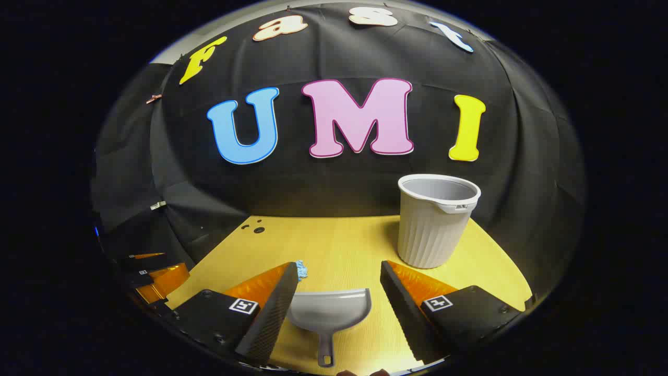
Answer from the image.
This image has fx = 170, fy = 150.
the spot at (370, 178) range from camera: 0.617 m
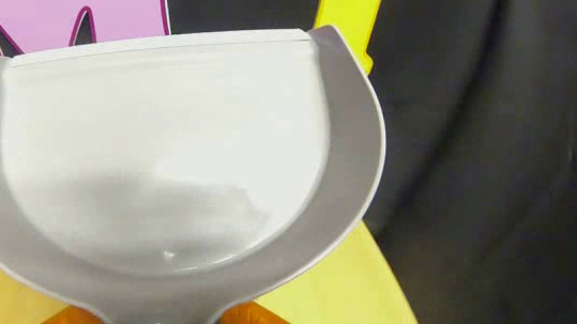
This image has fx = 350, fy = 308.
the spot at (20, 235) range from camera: 0.114 m
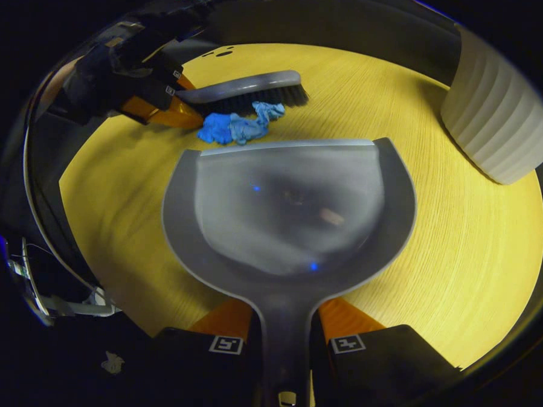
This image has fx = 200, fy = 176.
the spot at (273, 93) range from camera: 0.203 m
